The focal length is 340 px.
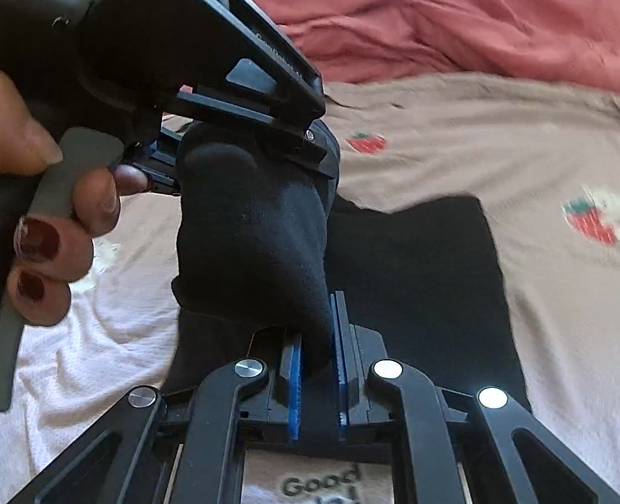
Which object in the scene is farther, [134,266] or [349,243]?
[134,266]

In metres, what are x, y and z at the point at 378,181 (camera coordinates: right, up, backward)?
(0.076, 0.077, -0.368)

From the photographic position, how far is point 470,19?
43.4 centimetres

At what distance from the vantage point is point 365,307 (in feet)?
0.788

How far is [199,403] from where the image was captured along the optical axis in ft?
0.221

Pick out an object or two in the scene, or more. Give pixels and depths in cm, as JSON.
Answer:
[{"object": "black garment", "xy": [410, 274], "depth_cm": 25.2}]

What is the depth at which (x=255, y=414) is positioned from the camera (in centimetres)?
7.0

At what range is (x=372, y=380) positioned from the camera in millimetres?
78

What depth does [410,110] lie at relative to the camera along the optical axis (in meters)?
0.470

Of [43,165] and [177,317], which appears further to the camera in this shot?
[177,317]

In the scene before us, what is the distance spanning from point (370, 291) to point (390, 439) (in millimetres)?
182

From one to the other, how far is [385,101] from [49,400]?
587 millimetres

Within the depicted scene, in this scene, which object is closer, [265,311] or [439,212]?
[265,311]

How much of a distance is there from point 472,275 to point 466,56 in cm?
45.7

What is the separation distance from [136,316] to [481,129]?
0.469 m

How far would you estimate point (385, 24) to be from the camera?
1.626 ft

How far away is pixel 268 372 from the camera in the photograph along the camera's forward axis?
8.5 cm

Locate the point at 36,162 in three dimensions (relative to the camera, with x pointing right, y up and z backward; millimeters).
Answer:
(-67, 20, -61)
